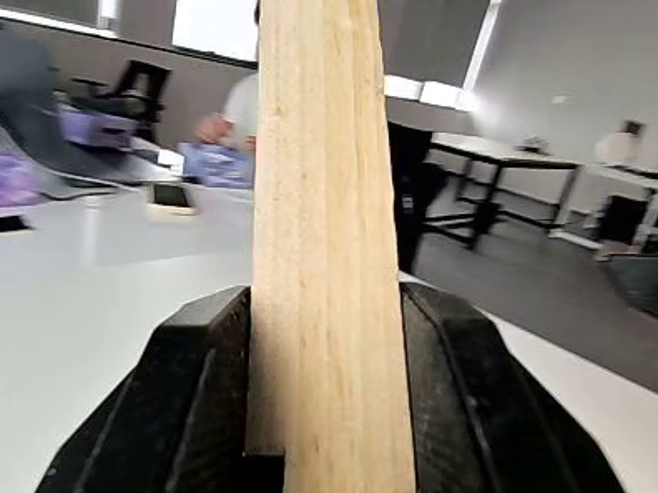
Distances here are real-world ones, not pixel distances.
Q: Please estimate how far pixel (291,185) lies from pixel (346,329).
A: 3.1 centimeters.
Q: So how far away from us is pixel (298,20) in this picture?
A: 11.2 centimeters.
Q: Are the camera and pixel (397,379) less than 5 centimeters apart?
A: Nope.
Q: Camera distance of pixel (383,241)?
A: 9.7 centimeters.
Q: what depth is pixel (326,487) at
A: 8.1 centimeters.
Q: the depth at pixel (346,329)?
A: 9.0 centimeters.
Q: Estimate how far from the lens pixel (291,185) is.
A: 10.0 centimeters.
